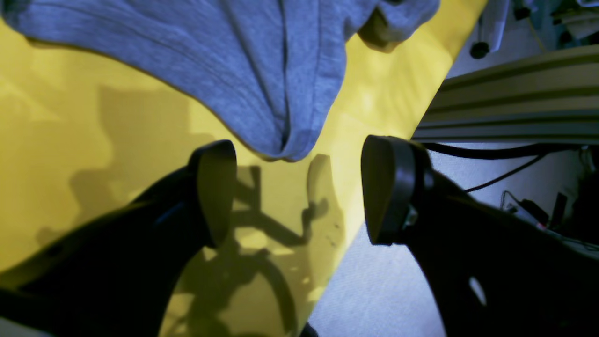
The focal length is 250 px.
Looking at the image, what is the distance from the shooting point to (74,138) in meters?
0.14

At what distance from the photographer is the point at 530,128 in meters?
0.23

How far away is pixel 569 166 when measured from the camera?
4.230 feet

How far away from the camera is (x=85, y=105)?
0.441 ft

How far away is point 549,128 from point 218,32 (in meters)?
0.27

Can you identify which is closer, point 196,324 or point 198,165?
point 198,165

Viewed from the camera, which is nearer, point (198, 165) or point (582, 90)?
point (198, 165)

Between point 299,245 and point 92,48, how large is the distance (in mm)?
169

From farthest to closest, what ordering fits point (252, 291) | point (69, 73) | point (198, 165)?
point (252, 291), point (69, 73), point (198, 165)

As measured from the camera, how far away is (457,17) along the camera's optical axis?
21.9 centimetres

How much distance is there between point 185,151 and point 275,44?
87 mm

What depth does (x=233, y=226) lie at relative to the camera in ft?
0.55

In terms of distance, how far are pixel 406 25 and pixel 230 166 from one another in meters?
0.16

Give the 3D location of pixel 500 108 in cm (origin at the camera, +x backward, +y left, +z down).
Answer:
(-23.4, -18.2, -5.8)

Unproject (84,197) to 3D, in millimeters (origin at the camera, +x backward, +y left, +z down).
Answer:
(-140, 122, 15)

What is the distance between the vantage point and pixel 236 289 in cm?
17.6

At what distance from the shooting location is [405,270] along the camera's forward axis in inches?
39.74

